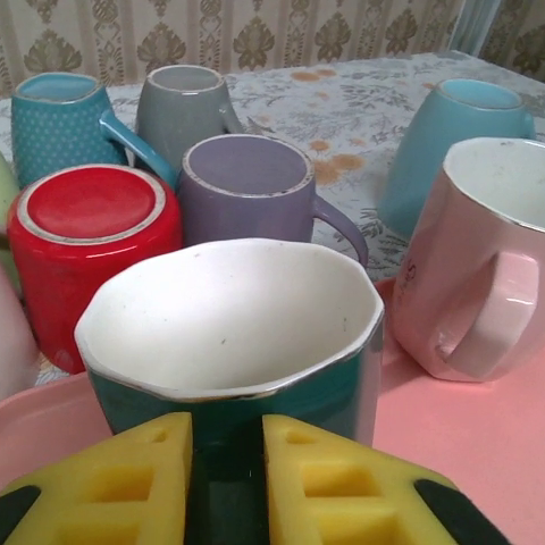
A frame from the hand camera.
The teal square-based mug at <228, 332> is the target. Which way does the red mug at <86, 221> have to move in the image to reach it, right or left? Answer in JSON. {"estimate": "right"}
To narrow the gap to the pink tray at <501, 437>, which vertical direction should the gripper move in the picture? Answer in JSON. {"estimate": "down"}
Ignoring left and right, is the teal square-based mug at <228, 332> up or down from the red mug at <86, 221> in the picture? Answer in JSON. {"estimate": "down"}
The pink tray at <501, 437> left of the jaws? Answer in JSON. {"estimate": false}
